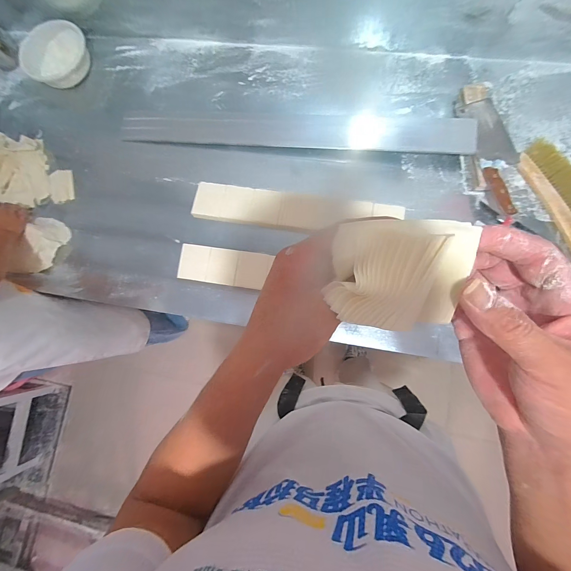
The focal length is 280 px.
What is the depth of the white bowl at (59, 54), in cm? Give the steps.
Edges: (18, 55), (90, 55)
True span ~ 21.5 cm
Span in the image = 90 - 18 = 72 px
Depth = focal length * true span / span in the image = 280 * 21.5 / 72 = 83.6 cm
